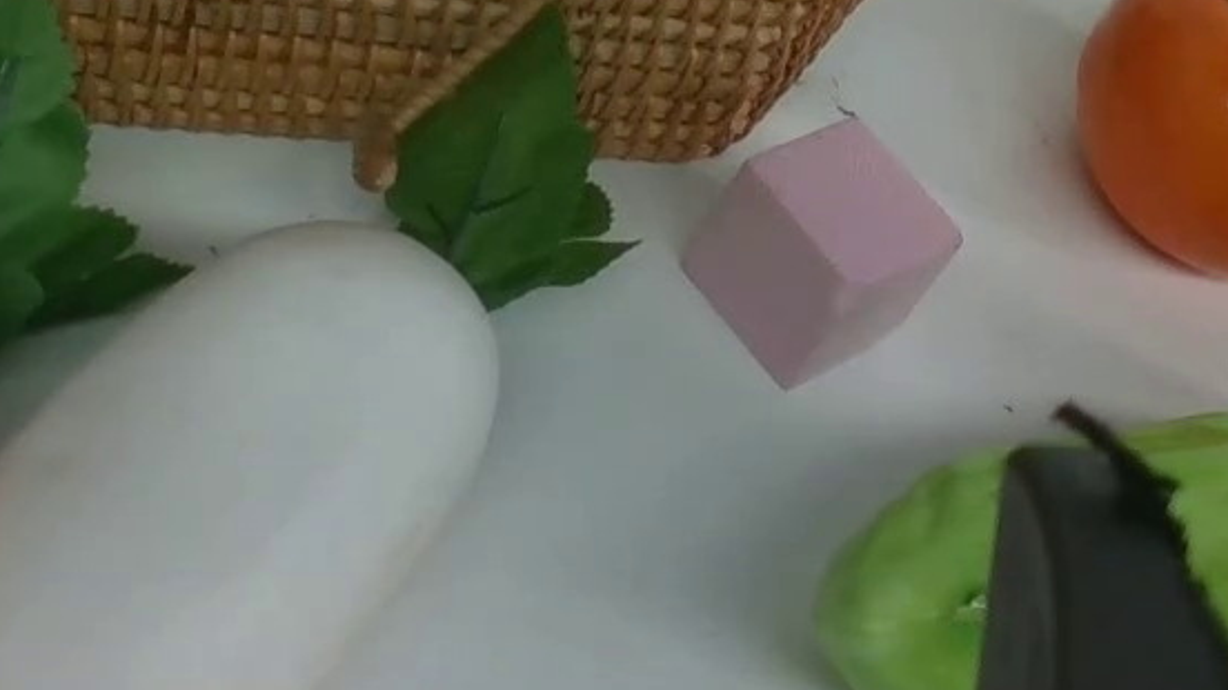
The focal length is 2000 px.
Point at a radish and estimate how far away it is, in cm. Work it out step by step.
Position in the image: (172, 553)
Opposite edges: (20, 434), (311, 689)
Apparent size = √((311 − 20)² + (689 − 434)²) = 387 px
True size ≈ 5.5 cm
Depth = focal length × true size ÷ apparent size = 2000 × 5.5 ÷ 387 = 28.4 cm
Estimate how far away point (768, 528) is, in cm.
37.3
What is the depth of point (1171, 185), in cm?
44.2
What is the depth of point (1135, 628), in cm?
9.1
